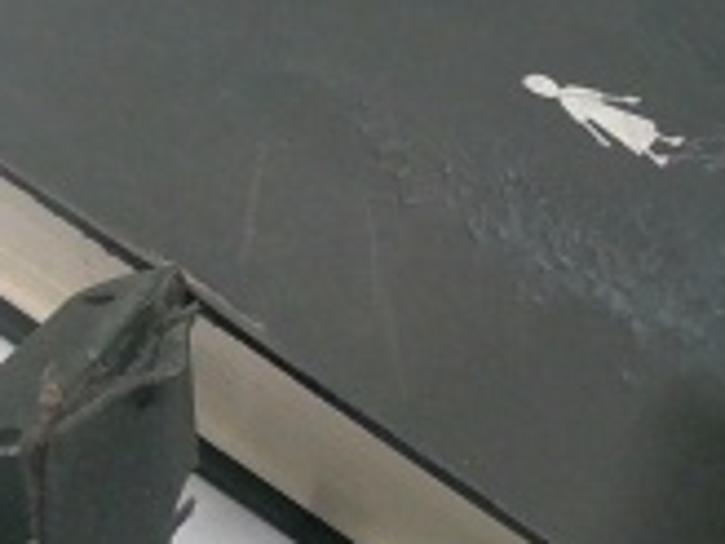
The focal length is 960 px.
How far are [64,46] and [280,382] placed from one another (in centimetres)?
5.7

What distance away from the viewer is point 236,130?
118mm

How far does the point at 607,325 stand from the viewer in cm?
10.4

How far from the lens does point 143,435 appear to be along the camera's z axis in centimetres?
8.1

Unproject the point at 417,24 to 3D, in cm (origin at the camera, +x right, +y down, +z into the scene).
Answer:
(0.9, -3.8, 14.7)

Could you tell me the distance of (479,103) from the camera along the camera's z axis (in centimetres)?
13.4

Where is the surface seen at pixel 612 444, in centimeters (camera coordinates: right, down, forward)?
(2.5, 1.7, 9.4)

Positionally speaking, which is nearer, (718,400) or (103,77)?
(718,400)

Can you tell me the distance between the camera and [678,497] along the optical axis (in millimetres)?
91

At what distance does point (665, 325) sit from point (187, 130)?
6.0cm

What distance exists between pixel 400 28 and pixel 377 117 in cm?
2.5

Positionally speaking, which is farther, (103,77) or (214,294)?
(103,77)

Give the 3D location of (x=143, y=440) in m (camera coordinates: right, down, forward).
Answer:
(-0.018, 0.014, 0.081)

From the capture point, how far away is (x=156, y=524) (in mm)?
84

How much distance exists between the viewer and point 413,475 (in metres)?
0.10

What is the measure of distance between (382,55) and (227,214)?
0.145ft

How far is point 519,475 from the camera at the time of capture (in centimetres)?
9.1

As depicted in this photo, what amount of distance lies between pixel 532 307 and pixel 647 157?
0.04 meters

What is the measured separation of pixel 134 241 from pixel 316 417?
27 millimetres

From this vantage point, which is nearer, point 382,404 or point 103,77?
point 382,404

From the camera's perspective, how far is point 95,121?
114 mm
